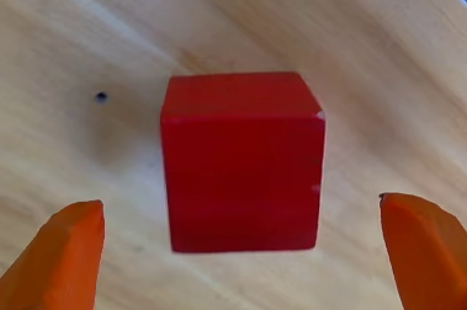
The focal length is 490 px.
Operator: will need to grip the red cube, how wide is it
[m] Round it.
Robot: 0.04
